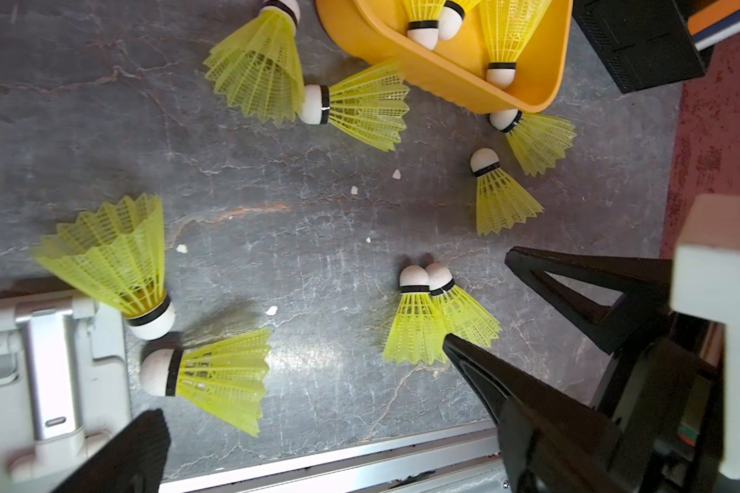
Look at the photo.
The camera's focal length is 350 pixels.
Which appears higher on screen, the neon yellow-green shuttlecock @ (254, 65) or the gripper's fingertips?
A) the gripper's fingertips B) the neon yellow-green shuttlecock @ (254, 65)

B

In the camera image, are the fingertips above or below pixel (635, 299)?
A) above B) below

B

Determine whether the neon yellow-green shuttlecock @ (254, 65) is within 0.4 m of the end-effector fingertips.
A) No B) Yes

B

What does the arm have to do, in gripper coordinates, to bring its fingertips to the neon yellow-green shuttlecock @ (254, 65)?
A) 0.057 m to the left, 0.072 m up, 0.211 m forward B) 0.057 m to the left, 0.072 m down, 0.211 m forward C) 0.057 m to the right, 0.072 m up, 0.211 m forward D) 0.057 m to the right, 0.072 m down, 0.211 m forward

A

